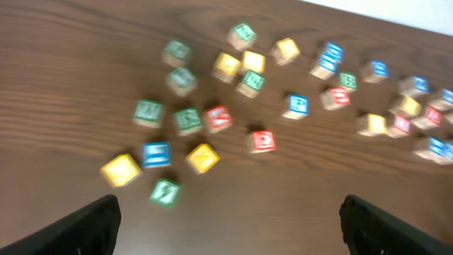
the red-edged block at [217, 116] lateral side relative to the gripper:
left
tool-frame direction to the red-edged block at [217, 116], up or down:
down
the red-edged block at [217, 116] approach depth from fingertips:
9.5 inches
